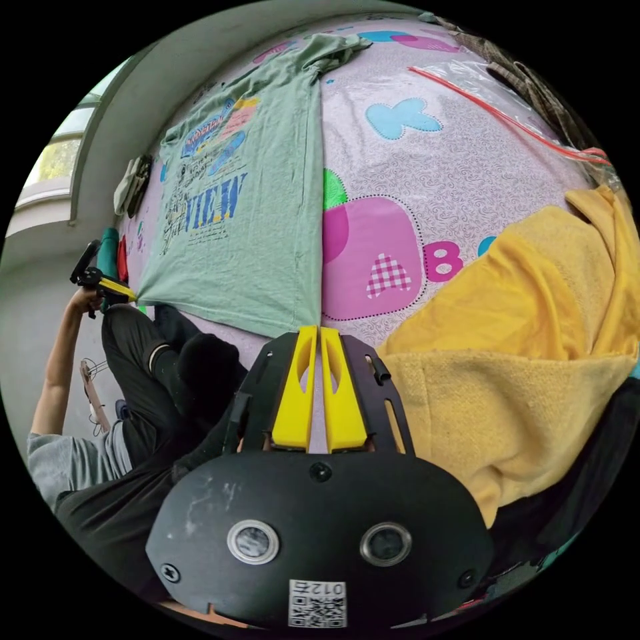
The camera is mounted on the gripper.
Between pixel <289, 395> and pixel <401, 167>, the nearer to the camera turns out to be pixel <289, 395>.
Pixel <204, 417> and pixel <193, 290> are 277 mm apart.
Taking depth into account, pixel <289, 395> and pixel <401, 167> are 261 mm apart.
The camera sees pixel <204, 417> at a depth of 331 mm.
Pixel <277, 418> has a depth from the camera of 64 mm.
Pixel <193, 290> is at a depth of 352 mm.
The photo places pixel <172, 342> at a depth of 392 mm.
The depth at pixel <289, 231> is 236 mm.
